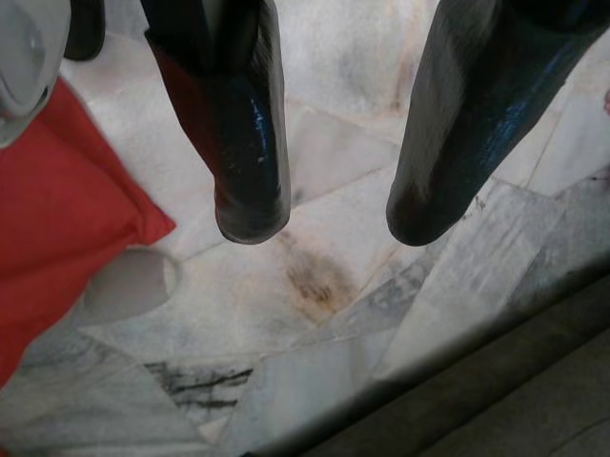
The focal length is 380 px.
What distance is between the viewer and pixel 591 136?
0.844m

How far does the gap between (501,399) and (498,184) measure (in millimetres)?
448

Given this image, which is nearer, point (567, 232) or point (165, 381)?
point (165, 381)

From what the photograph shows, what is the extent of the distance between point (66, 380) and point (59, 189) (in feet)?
1.310

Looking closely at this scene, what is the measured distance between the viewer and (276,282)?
0.698 meters

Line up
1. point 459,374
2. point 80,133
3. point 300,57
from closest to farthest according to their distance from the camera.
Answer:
1. point 80,133
2. point 300,57
3. point 459,374

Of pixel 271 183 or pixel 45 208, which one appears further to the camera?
pixel 45 208

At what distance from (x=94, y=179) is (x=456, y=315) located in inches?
31.75

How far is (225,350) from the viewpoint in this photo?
715 mm

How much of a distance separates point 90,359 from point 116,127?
1.292 feet

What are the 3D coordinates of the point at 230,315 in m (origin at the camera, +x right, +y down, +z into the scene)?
(-0.142, 0.152, 0.689)

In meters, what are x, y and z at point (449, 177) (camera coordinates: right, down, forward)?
(0.026, -0.010, 0.067)

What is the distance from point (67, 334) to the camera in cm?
60.4

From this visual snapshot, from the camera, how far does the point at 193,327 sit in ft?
2.202

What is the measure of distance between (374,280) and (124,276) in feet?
1.532

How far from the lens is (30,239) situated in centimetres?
36.0

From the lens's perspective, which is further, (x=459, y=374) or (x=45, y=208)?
(x=459, y=374)

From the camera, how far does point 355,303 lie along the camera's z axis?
0.783m

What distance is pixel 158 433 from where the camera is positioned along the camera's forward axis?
735 millimetres

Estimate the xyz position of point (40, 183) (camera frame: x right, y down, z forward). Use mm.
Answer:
(-279, -52, 388)

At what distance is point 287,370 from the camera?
2.584 ft

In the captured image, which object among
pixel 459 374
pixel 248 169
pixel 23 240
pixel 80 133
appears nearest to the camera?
pixel 248 169

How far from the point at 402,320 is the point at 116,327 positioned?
580 millimetres
